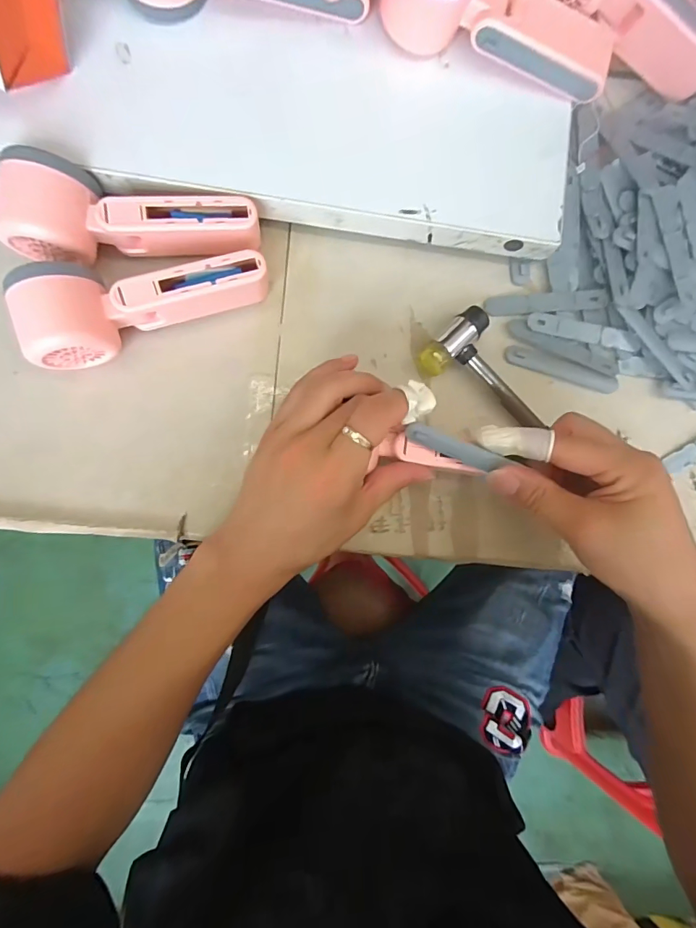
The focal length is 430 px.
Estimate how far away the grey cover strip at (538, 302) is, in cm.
34.4
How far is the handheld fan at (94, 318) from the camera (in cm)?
29.9
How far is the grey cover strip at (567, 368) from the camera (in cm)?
34.7
